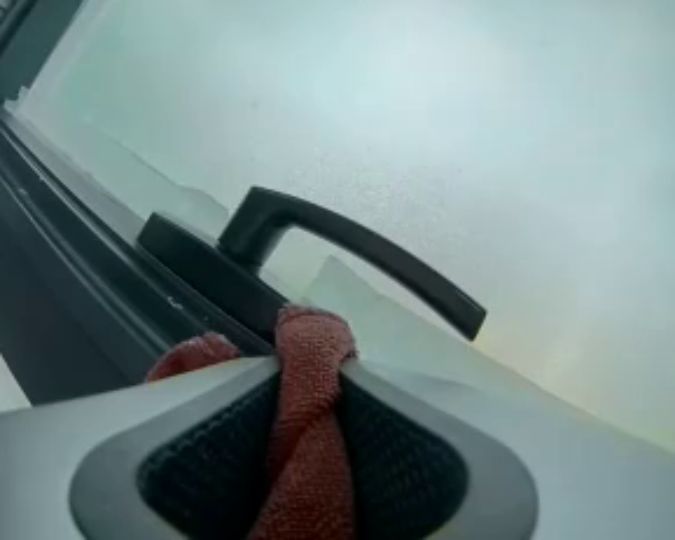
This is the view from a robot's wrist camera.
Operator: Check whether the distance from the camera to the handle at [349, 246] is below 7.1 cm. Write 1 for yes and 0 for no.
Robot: 0
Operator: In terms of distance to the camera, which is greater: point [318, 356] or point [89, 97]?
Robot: point [89, 97]
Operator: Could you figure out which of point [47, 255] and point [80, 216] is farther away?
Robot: point [80, 216]
